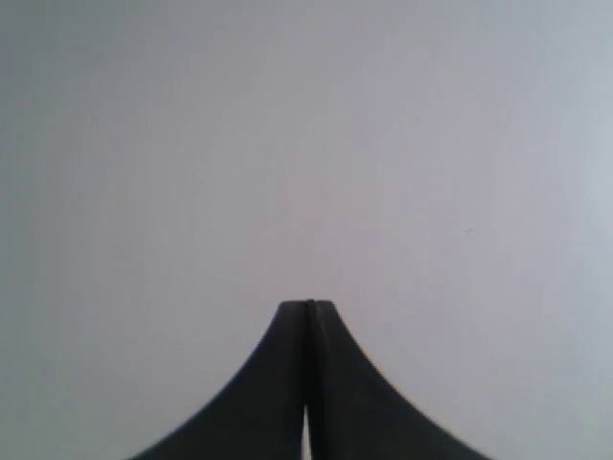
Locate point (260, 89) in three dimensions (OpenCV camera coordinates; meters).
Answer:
(-0.049, -0.131, 0.520)

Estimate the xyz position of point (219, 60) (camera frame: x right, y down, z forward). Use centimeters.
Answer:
(-9.3, -16.2, 51.7)

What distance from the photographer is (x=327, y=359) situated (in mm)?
90

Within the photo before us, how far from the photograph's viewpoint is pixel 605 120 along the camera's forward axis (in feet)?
1.731

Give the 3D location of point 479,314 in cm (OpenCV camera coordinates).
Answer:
(20.0, 12.1, 54.3)

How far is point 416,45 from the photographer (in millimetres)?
519

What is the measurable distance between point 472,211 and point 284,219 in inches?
8.33

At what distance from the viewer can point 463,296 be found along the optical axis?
1.776 ft

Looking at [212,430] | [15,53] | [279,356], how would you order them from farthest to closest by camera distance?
[15,53]
[279,356]
[212,430]

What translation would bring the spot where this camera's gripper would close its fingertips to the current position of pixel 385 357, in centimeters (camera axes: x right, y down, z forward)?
(9.1, 14.0, 42.5)

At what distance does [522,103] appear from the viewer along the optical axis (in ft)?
1.725

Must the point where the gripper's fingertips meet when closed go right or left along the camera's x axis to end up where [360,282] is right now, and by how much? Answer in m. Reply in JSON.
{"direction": "right", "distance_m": 0.062}

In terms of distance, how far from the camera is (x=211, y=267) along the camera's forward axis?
0.536m

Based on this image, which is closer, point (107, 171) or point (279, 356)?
point (279, 356)

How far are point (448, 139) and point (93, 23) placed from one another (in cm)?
40.7

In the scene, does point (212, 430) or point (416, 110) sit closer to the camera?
point (212, 430)

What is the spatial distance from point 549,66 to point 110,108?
48.3 centimetres

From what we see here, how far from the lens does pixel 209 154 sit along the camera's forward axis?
20.66 inches

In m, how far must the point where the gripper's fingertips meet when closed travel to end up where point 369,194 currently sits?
0.420

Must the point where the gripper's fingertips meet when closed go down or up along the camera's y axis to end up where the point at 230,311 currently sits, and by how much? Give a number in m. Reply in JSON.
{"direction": "down", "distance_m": 0.086}

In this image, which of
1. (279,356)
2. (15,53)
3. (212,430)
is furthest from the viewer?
(15,53)

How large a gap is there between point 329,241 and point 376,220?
5.9cm

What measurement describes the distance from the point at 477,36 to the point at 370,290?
11.98 inches

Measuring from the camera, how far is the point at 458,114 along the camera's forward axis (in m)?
0.525

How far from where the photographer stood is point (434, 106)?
1.721 feet

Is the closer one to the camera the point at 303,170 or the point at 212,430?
the point at 212,430

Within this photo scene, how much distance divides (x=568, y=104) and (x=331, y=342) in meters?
0.534
